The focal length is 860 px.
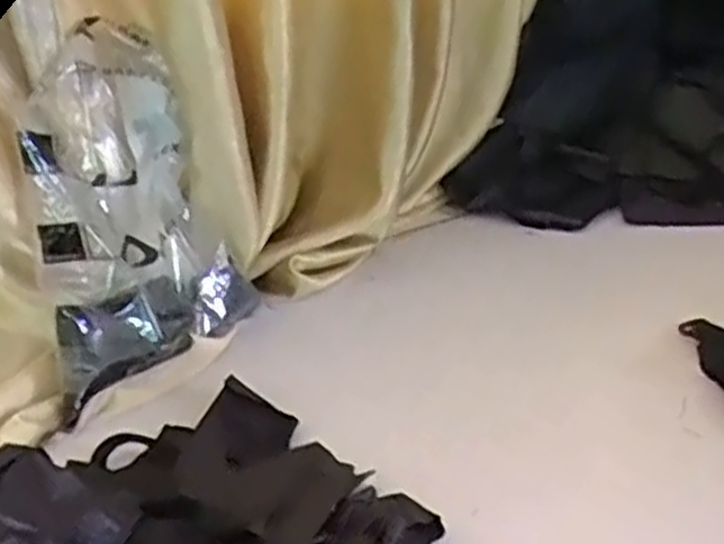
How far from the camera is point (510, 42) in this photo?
3.619 feet

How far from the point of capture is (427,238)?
115.9cm

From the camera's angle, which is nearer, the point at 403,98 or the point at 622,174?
the point at 403,98

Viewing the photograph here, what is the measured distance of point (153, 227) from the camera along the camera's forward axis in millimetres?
926

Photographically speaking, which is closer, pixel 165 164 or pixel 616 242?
pixel 165 164

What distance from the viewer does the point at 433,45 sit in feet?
3.507

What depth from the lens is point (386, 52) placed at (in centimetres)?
94.5

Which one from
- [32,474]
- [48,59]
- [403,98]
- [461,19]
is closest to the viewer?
[32,474]

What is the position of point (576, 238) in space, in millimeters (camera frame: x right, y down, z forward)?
(285, -44, 1146)

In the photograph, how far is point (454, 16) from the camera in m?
1.062

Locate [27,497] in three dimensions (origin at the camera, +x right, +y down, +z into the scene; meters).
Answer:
(-0.233, 0.157, 0.603)

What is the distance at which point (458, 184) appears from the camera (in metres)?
1.188

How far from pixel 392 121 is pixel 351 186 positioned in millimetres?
103

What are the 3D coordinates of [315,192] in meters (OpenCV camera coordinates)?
(-0.057, -0.098, 1.064)

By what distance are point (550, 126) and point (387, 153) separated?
0.306 metres

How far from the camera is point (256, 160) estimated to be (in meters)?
0.979

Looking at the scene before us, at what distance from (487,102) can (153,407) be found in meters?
0.575

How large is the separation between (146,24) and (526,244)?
0.550 m

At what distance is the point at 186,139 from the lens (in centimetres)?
93.2

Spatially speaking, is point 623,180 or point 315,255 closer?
point 315,255

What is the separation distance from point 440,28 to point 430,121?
117mm

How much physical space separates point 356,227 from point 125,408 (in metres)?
0.356

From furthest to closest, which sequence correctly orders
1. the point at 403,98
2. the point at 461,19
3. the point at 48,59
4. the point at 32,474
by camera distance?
the point at 461,19 → the point at 403,98 → the point at 48,59 → the point at 32,474
